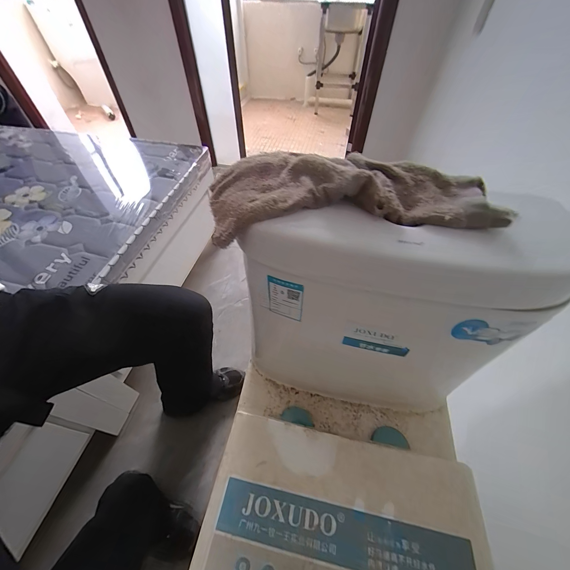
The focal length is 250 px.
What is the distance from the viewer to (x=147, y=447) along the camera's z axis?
0.758 metres

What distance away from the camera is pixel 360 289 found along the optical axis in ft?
0.858

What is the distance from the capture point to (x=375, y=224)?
0.254 meters

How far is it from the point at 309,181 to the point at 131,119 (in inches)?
76.03

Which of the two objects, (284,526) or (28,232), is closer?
(284,526)

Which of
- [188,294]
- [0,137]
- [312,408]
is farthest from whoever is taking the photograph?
[0,137]

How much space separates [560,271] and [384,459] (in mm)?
320

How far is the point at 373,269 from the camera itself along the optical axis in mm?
242

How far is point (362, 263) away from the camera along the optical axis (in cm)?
24.1

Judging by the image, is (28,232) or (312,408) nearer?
(312,408)

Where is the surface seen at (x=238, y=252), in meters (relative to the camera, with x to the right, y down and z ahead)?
(-0.237, -0.166, 1.292)

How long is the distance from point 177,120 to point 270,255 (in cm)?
173.1

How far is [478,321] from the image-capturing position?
0.262m

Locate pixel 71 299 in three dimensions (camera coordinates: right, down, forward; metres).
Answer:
(-0.356, 0.024, 0.421)

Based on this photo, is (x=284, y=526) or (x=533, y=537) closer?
(x=284, y=526)

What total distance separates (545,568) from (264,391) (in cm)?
58.0

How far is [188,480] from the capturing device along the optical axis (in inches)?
27.72

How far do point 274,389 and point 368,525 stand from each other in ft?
0.750

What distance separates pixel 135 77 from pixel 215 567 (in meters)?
2.083

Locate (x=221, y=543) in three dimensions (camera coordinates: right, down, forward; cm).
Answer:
(-7.8, 31.8, 31.1)

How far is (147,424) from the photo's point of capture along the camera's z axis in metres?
0.795

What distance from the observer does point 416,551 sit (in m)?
0.309

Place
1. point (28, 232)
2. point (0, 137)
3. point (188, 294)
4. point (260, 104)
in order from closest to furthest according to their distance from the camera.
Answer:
point (188, 294)
point (28, 232)
point (0, 137)
point (260, 104)
